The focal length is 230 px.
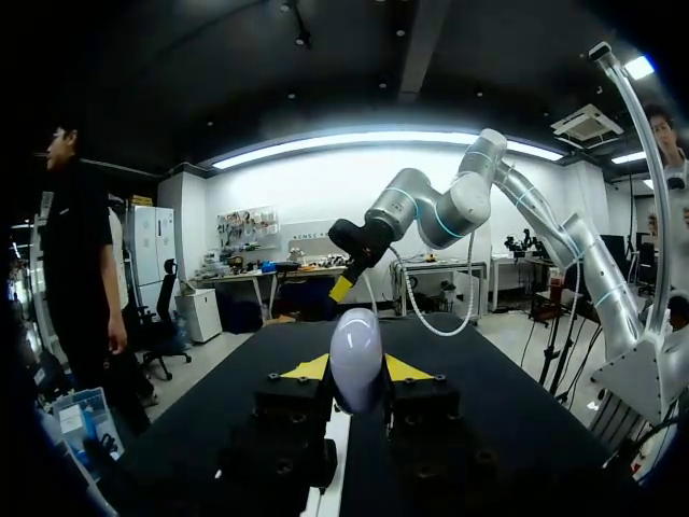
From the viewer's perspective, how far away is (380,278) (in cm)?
315.5

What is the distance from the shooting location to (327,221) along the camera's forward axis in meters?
3.135

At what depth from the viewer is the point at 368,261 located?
39.9cm

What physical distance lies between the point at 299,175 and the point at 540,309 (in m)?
3.841

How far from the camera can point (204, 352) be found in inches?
78.04

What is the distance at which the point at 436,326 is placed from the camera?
656 mm

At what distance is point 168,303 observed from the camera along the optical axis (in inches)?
64.66

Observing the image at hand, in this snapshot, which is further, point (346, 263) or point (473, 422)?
point (346, 263)

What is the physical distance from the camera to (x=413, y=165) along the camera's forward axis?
304.7cm

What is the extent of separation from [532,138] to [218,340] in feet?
18.192

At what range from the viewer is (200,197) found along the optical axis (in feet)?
10.158

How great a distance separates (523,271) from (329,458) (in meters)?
3.802

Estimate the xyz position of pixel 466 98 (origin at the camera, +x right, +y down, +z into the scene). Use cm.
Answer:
(159.8, -259.9, 240.3)

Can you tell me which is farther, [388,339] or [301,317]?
[301,317]

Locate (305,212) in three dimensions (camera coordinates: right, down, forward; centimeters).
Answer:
(-80.2, -84.8, 316.0)

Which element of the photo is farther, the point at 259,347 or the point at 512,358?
the point at 512,358

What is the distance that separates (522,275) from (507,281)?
0.981 ft
